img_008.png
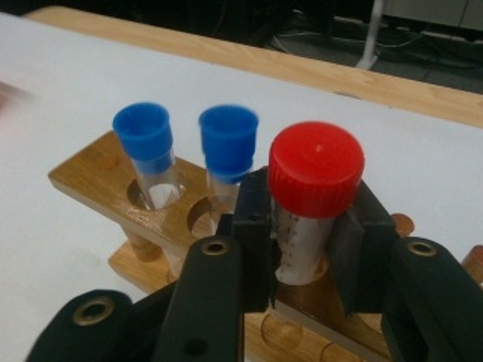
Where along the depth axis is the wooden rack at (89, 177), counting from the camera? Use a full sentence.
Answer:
The estimated depth of the wooden rack at (89, 177) from the camera is 0.136 m.
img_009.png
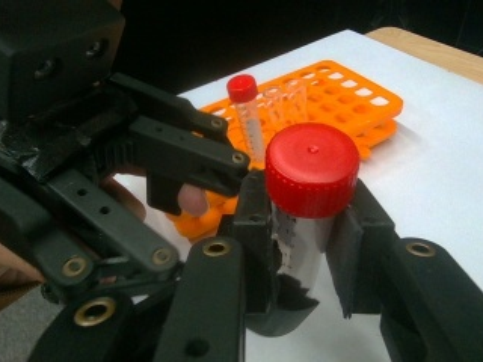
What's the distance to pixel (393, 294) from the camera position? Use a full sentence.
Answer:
The distance between the lens and pixel (393, 294) is 0.070 m.
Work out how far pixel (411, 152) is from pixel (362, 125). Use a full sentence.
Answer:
Taking depth into account, pixel (411, 152) and pixel (362, 125) are 0.069 m apart.
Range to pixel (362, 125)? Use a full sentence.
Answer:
Pixel (362, 125) sits 0.290 m from the camera.
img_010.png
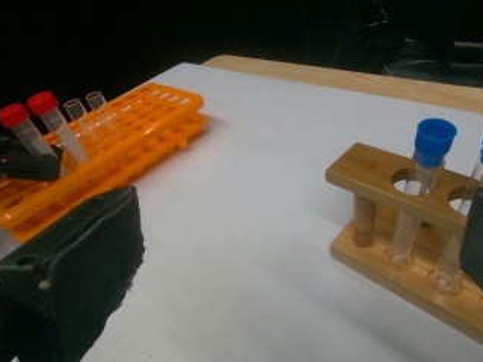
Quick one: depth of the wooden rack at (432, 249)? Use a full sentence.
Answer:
The wooden rack at (432, 249) appears at a camera distance of 0.209 m.
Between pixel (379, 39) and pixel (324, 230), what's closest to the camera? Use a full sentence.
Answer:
Measured from the camera, the closer of pixel (379, 39) and pixel (324, 230) is pixel (324, 230).
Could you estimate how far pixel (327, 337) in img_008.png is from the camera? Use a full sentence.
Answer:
The image puts pixel (327, 337) in img_008.png at a depth of 0.091 m.
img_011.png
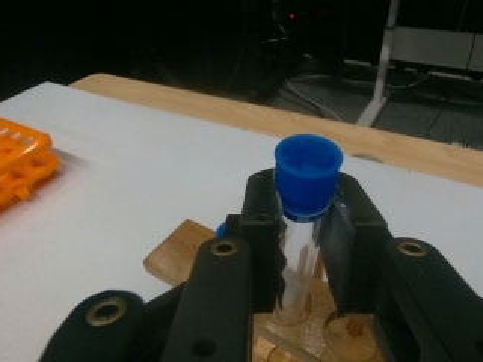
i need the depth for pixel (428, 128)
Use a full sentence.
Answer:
From where the picture was taken, pixel (428, 128) is about 1.440 m away.
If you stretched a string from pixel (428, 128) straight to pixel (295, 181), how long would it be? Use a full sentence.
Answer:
The direct distance between pixel (428, 128) and pixel (295, 181) works out to 1.632 m.
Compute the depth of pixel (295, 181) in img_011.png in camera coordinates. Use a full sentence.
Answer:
In camera coordinates, pixel (295, 181) in img_011.png has a depth of 0.065 m.
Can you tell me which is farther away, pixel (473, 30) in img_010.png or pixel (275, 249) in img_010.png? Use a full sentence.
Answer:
For pixel (473, 30) in img_010.png versus pixel (275, 249) in img_010.png, the deeper object is pixel (473, 30) in img_010.png.
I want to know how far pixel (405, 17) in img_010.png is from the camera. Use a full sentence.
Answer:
Pixel (405, 17) in img_010.png has a depth from the camera of 1.805 m.
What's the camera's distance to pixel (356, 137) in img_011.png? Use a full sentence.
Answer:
The estimated depth of pixel (356, 137) in img_011.png from the camera is 0.415 m.
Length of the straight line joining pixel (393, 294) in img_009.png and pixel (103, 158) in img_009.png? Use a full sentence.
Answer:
Pixel (393, 294) in img_009.png and pixel (103, 158) in img_009.png are 0.107 m apart.
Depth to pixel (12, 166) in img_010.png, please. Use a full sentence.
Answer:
The camera is separated from pixel (12, 166) in img_010.png by 0.294 m.
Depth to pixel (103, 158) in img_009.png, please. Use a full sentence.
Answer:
The range from the camera to pixel (103, 158) in img_009.png is 0.126 m.
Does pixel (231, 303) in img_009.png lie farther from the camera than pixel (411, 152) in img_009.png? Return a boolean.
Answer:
False
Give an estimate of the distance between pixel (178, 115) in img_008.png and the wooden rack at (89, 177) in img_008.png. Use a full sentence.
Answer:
The estimated distance from the wooden rack at (89, 177) in img_008.png to pixel (178, 115) in img_008.png is 0.184 m.
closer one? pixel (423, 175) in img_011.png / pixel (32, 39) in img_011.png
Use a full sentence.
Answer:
Pixel (423, 175) in img_011.png and pixel (32, 39) in img_011.png differ in depth, and the closer of them is pixel (423, 175) in img_011.png.
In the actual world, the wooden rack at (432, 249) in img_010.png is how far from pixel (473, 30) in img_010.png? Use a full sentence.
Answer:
Taking depth into account, the wooden rack at (432, 249) in img_010.png and pixel (473, 30) in img_010.png are 2.046 m apart.
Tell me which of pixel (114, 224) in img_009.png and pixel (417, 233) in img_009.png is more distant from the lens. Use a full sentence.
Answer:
In terms of distance to the camera, between pixel (114, 224) in img_009.png and pixel (417, 233) in img_009.png the larger belongs to pixel (417, 233) in img_009.png.
